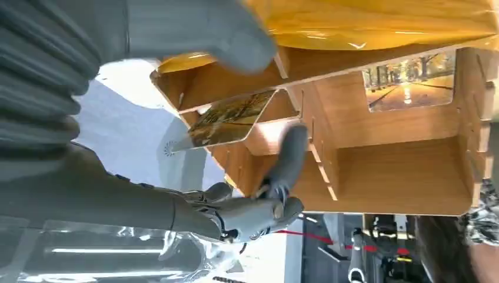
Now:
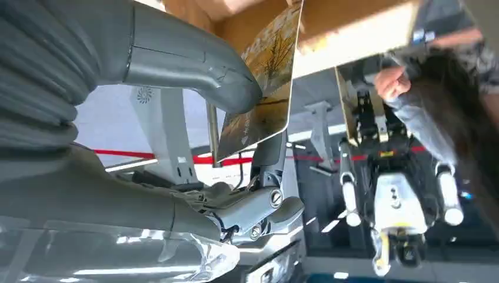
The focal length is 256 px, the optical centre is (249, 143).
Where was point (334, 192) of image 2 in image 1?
[340, 276]
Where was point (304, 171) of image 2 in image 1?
[311, 248]
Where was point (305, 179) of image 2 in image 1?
[310, 256]
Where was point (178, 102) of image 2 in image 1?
[200, 161]
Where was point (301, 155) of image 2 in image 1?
[311, 232]
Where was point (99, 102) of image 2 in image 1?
[129, 138]
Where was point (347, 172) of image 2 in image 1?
[357, 269]
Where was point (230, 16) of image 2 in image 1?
[268, 156]
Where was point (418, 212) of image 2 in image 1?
out of view
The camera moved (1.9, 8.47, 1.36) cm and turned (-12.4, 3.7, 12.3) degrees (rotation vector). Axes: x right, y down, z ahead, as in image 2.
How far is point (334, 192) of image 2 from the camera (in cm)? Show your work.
In image 1: (340, 276)
Lens distortion: small
With the camera's turn undone = (340, 276) rotated by (12.4, -3.7, -12.3) degrees = (334, 192)
Parallax in x = 334 − 334 = 0 px, too small to triangulate
Depth by eye ≈ 596.0 cm
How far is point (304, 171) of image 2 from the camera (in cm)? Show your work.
In image 1: (311, 248)
Lens distortion: small
With the camera's turn undone = (311, 248) rotated by (12.4, -3.7, -12.3) degrees = (305, 175)
Parallax in y = 175 − 171 = 4 px, too small to triangulate
Depth by eye ≈ 624.6 cm
